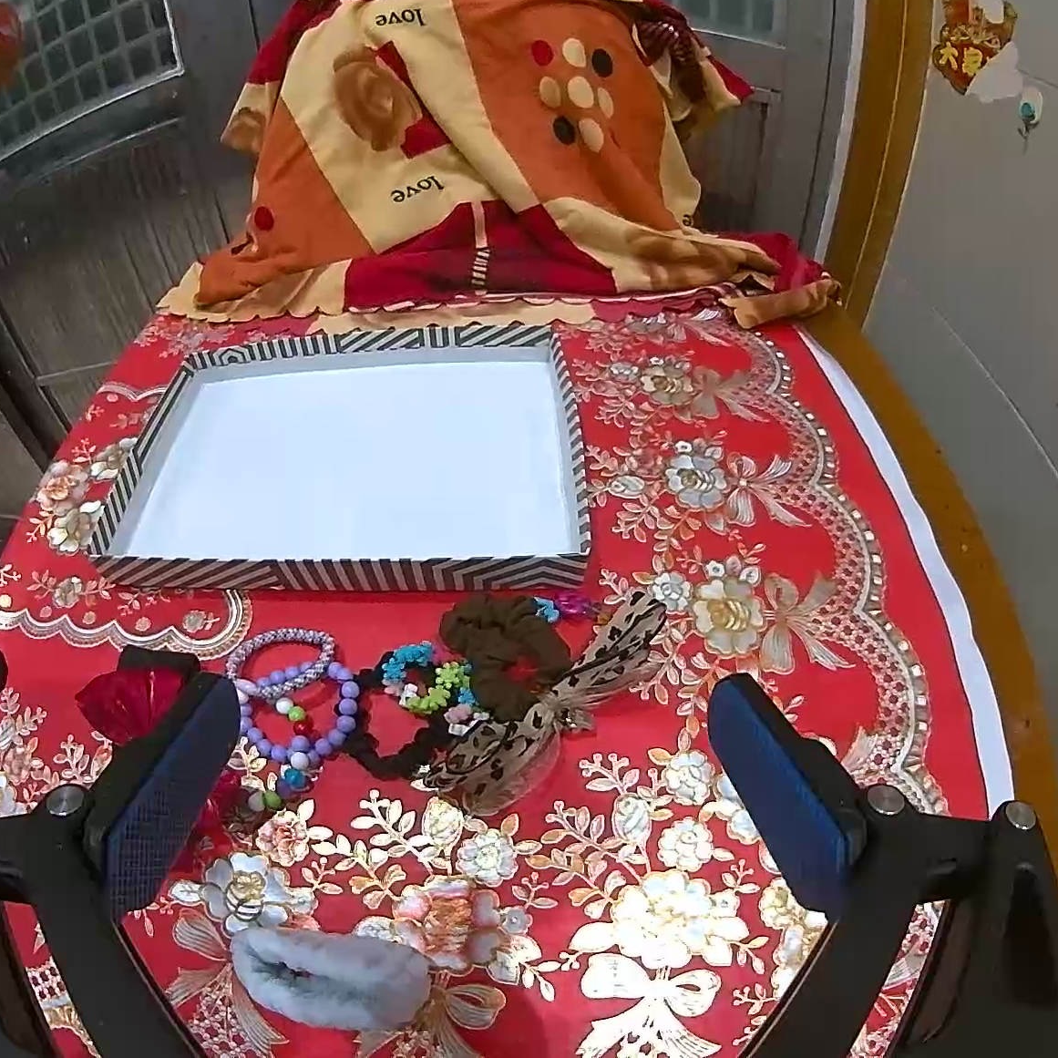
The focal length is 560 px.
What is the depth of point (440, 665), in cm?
29.2
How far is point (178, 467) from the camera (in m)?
0.414
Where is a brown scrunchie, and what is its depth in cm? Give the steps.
Location: (487, 631)
Edge pixels: (470, 674), (545, 619)
Size in pixels = sqrt((545 - 470)^2 + (674 - 619)^2) = 93 px
True size: about 4.7 cm
Distance from the camera = focal length * true size / size in pixels = 560 * 4.7 / 93 = 28.3 cm
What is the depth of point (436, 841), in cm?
24.3
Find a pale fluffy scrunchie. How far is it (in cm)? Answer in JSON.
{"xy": [331, 981], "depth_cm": 16.9}
